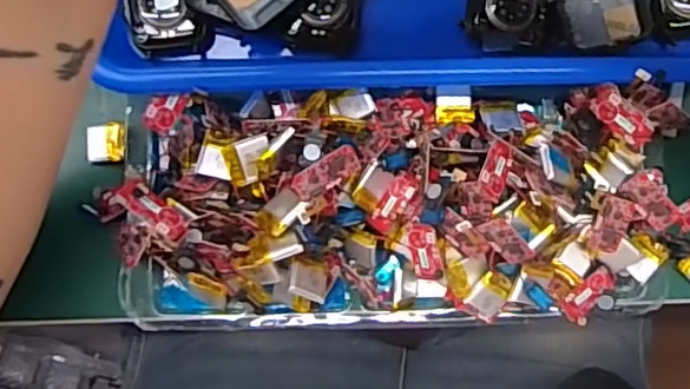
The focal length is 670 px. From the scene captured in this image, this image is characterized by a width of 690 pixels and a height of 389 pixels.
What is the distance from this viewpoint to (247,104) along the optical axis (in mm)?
323

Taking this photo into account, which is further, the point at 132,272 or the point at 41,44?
the point at 132,272

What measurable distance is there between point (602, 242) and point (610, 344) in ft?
0.84

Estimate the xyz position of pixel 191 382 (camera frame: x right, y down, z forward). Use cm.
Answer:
(-11.3, 14.1, 51.7)

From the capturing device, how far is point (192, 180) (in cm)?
30.9

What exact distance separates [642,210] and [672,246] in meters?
0.04

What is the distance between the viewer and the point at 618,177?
0.31 meters

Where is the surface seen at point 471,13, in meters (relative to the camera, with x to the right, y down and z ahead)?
(0.061, -0.086, 0.319)

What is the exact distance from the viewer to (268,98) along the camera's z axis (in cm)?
32.7

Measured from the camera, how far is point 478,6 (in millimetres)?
318

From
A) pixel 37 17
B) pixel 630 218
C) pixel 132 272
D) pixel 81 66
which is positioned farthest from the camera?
pixel 132 272

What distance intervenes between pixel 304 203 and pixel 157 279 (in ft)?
0.31

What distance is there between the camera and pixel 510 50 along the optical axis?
0.32 meters

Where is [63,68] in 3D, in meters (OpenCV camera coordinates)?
(-0.084, -0.038, 0.215)

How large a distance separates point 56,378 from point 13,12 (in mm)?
766

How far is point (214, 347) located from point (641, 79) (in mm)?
376

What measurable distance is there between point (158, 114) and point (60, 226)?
0.08m

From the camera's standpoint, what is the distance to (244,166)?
296 mm

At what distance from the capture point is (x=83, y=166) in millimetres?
341

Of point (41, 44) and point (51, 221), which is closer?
point (41, 44)

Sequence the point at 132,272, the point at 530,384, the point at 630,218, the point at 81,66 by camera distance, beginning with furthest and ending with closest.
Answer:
1. the point at 530,384
2. the point at 132,272
3. the point at 630,218
4. the point at 81,66

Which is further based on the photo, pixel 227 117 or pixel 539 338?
pixel 539 338

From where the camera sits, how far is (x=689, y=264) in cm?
32.5
